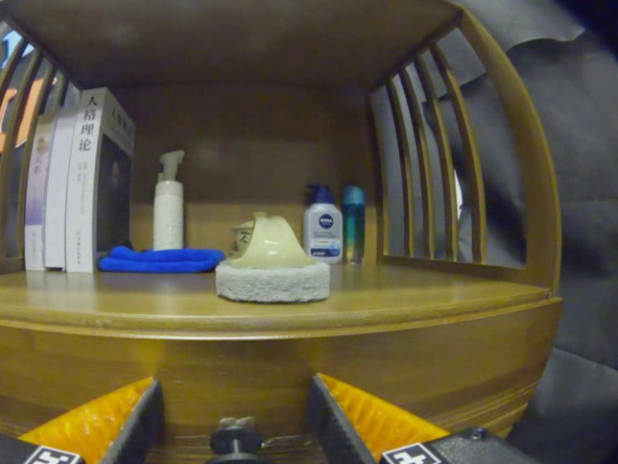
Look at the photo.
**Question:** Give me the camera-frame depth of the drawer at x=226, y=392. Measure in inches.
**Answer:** 4.9 in.

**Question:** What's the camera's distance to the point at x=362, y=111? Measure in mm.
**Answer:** Approximately 555 mm.

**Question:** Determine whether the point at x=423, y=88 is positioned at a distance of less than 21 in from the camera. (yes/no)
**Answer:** Yes.

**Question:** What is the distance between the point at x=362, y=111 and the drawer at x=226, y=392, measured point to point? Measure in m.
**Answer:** It's about 0.577 m.

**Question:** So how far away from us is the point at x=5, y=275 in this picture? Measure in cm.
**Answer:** It's roughly 20.7 cm from the lens.

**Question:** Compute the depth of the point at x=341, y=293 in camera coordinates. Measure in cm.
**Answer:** 21.3 cm, roughly.

